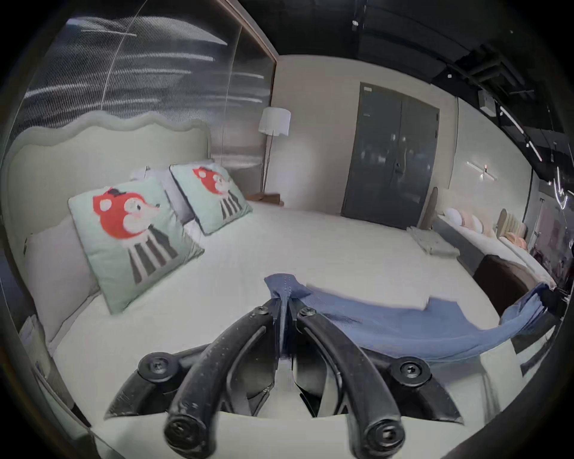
The surface at (305, 157) is how far from the camera? Measure in meters.
Seen from the camera, the surface at (305, 157) lies at a depth of 2.50 m.
Depth reading at the surface at (434, 257)? Measure in meters.
The distance between the camera and the surface at (434, 257) comes out to 0.75 m.
Which is closer to the camera if you compare the surface at (198, 239) and the surface at (314, 127)?
Between the surface at (198, 239) and the surface at (314, 127), the one that comes first in depth is the surface at (198, 239).
Order the surface at (398, 162) and the surface at (200, 211) by distance to the camera: which is closest?
Between the surface at (200, 211) and the surface at (398, 162), the nearer to the camera turns out to be the surface at (200, 211).
Is the surface at (294, 145) nearer than 4.1 m to the camera or not? (Y/N)
Y
Can you estimate how far the surface at (398, 162) is from the surface at (434, 257)? Measure in meters.
The surface at (398, 162) lies at a distance from the surface at (434, 257) of about 2.07 m.
